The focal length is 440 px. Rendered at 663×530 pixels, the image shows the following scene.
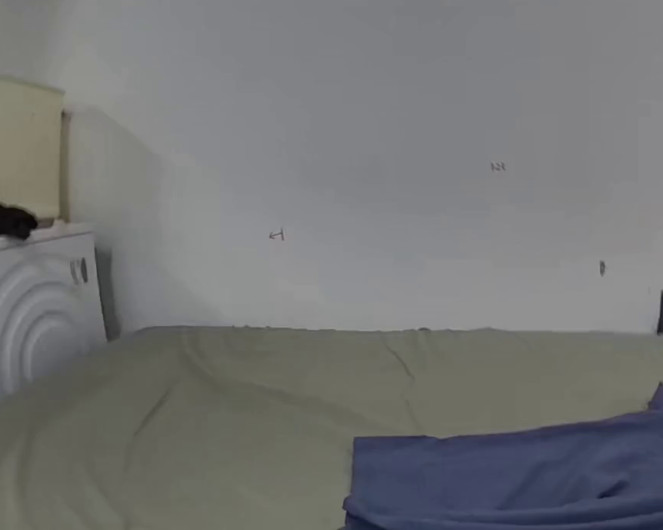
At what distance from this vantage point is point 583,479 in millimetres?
399

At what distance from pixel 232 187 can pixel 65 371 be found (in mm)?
721

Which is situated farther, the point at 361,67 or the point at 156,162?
the point at 156,162

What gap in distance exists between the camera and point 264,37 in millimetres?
1290

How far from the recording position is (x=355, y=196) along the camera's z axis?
1.28 meters

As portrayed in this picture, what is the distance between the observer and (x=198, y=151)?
1369 mm

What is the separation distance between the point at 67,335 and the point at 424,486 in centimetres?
115.6

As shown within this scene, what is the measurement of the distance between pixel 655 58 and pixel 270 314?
1.49 metres

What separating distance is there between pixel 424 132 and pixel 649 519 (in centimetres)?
112.4

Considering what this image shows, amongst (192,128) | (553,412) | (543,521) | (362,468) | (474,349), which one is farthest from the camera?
(192,128)

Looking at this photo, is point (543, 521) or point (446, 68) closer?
point (543, 521)

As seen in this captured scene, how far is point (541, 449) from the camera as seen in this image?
0.48 m

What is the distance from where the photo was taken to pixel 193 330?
1251 mm

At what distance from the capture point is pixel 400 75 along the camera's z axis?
1.22 m

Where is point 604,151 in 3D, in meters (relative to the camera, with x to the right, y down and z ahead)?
(0.789, -0.377, 1.118)

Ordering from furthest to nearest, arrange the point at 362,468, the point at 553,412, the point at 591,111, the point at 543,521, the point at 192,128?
the point at 192,128, the point at 591,111, the point at 553,412, the point at 362,468, the point at 543,521

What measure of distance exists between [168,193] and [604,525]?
4.735 ft

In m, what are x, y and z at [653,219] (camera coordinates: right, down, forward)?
(0.971, -0.186, 1.102)

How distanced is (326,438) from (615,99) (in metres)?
1.26

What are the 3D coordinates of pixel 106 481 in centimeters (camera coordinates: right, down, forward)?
(-31.0, 26.2, 48.7)

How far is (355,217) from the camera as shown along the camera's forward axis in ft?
4.22

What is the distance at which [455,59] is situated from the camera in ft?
3.88

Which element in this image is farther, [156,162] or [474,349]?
[156,162]
